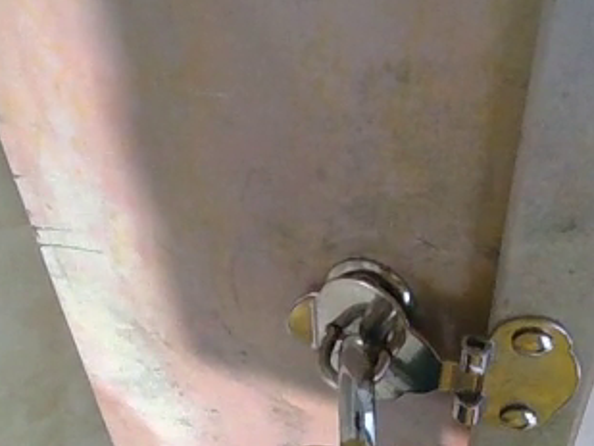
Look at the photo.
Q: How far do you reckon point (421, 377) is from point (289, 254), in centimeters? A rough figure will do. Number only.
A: 2
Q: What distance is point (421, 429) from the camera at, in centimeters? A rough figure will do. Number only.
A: 10
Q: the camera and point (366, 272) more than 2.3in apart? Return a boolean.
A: true
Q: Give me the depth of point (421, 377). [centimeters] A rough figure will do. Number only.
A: 9
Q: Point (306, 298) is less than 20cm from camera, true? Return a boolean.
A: true
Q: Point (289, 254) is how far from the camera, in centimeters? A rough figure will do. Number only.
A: 9
